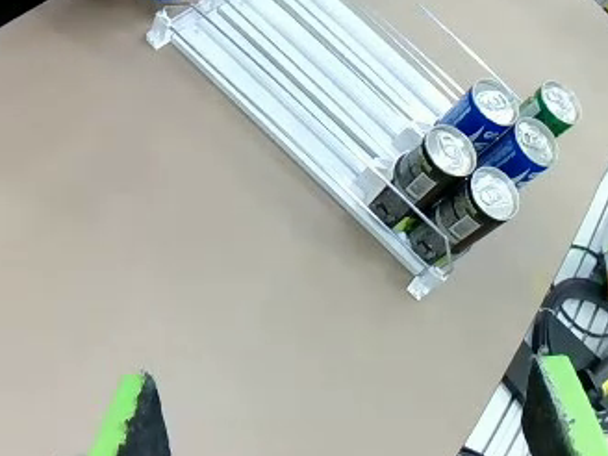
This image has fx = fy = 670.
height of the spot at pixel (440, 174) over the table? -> Its height is 4.7 inches.
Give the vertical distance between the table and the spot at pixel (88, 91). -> It's 0.0 inches up.
